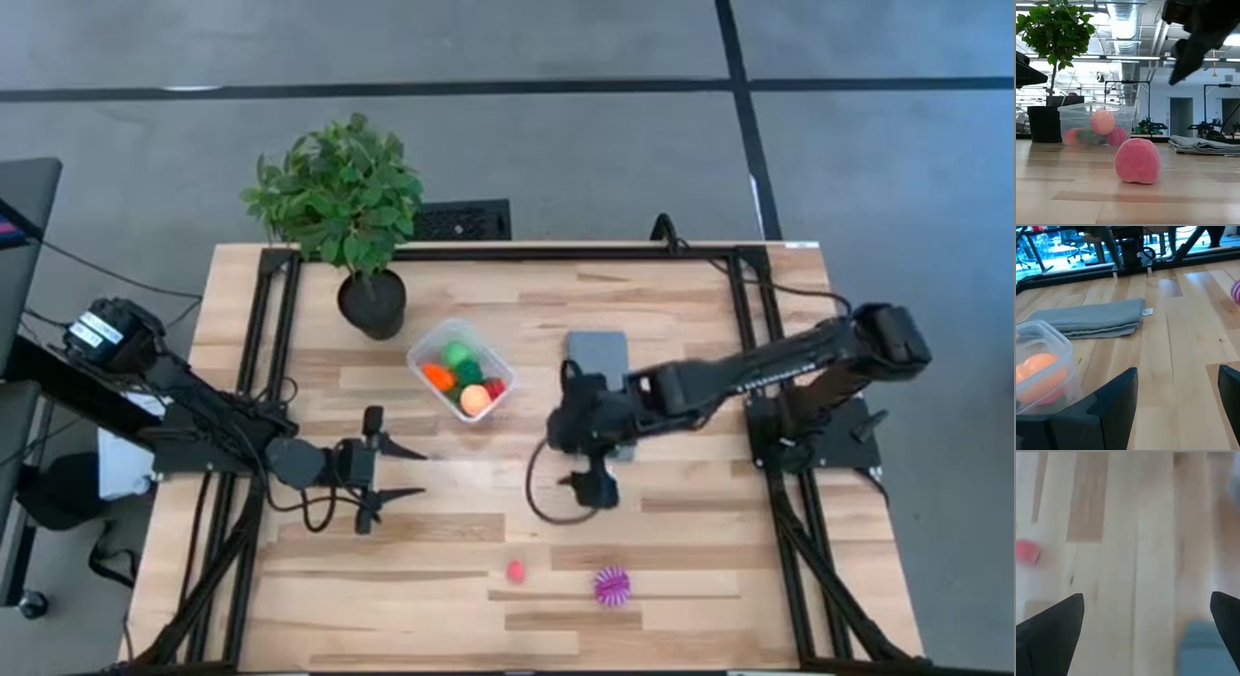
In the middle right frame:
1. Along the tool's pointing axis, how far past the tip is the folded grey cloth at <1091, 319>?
281 mm.
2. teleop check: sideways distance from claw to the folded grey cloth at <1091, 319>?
Left: 139 mm.
